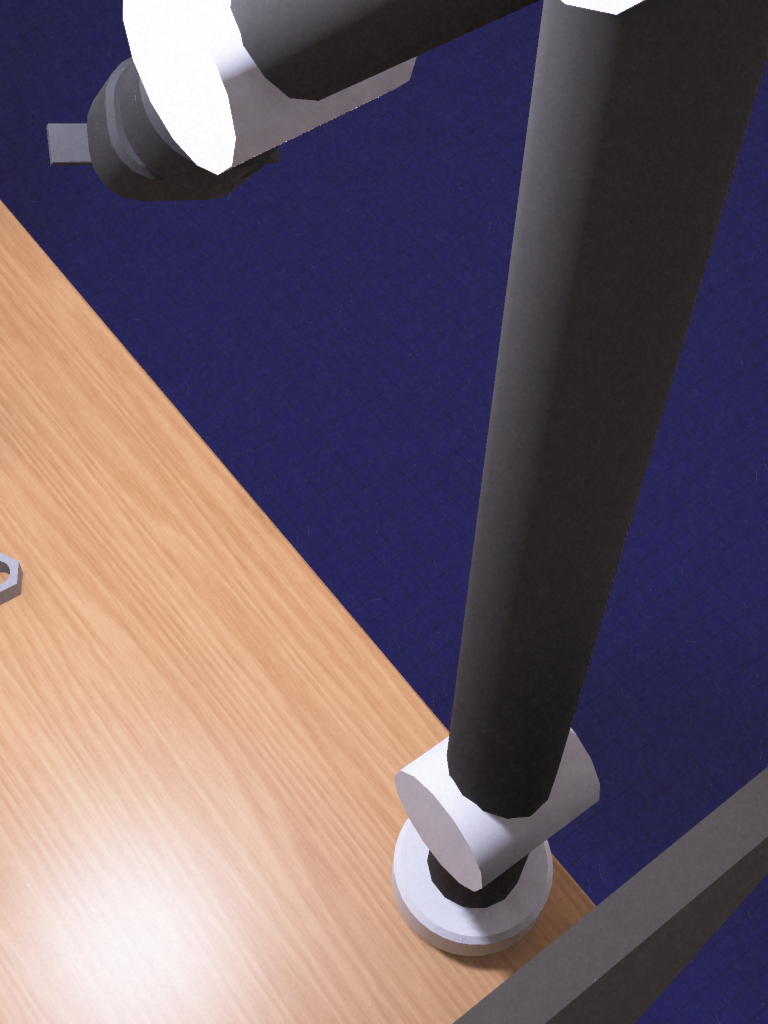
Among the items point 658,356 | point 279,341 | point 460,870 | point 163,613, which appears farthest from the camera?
point 279,341

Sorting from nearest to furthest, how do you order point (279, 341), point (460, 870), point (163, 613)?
point (460, 870) → point (163, 613) → point (279, 341)

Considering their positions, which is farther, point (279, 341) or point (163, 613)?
point (279, 341)

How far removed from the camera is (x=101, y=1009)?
87.1 centimetres

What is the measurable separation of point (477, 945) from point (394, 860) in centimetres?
7.4

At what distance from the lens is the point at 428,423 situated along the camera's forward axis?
2268 millimetres

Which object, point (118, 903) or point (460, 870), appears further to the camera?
point (118, 903)

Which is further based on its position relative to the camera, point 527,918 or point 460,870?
point 527,918

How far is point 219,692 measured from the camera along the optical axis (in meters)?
0.989

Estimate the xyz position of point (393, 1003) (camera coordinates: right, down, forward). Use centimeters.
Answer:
(0.6, 31.0, 88.1)

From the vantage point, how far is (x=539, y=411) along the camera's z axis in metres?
0.465

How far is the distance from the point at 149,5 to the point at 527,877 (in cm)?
59.2

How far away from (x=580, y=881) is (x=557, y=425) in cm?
152.0

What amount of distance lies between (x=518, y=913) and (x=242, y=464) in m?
1.405

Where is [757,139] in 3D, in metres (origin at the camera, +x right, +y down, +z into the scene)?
(0.711, -0.709, 2.655)

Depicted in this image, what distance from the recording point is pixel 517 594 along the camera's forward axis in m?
0.558

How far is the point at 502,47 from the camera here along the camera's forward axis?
2764mm

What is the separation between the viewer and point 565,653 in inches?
23.46

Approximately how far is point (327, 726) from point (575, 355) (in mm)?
589

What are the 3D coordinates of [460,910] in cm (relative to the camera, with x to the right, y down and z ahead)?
(4.8, 25.1, 87.9)

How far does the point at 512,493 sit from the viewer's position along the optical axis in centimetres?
50.9

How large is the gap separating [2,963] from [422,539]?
1.324 metres

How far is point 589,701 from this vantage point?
2.017 metres
